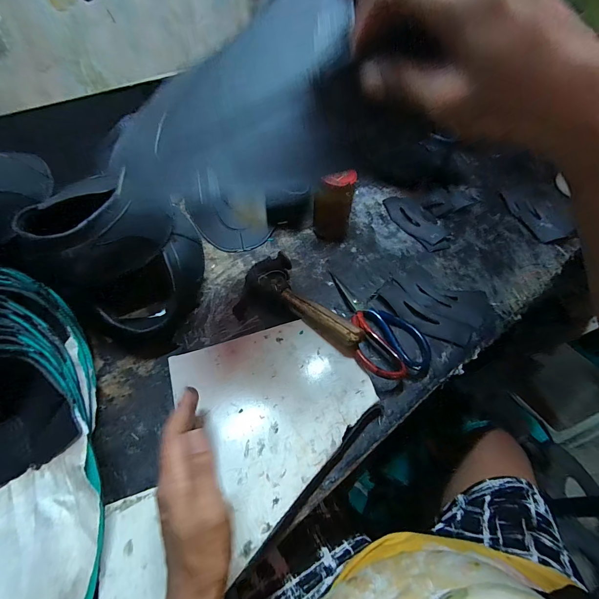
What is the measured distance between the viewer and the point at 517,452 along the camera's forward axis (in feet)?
1.895

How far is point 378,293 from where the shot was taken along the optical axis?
465 mm

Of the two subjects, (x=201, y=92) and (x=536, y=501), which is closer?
(x=201, y=92)

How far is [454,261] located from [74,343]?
21.16 inches

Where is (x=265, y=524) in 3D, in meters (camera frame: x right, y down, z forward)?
(-0.032, 0.207, 0.290)

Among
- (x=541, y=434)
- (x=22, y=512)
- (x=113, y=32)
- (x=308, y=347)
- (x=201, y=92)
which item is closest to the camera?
(x=201, y=92)

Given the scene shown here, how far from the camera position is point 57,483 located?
10.87 inches

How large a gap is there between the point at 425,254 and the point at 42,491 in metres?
0.549

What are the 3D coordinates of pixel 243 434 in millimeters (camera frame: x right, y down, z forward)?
(-59, 144, 336)

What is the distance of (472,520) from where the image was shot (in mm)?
441

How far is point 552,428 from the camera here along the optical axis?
1108mm

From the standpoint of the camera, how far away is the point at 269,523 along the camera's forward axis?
0.290 m

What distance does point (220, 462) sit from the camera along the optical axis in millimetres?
318

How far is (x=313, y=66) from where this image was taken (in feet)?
0.624

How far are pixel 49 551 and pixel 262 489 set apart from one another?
17.4cm

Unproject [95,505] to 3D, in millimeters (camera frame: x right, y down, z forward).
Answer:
(-173, 175, 268)

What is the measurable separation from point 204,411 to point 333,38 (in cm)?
34.5

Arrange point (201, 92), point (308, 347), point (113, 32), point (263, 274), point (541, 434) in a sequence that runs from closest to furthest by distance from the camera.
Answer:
point (201, 92) < point (308, 347) < point (263, 274) < point (113, 32) < point (541, 434)

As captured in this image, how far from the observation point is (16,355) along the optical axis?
26.7 centimetres

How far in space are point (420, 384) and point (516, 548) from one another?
247 millimetres

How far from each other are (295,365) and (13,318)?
0.961ft

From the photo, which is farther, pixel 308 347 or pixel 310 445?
pixel 308 347

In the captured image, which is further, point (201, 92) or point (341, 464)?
point (341, 464)
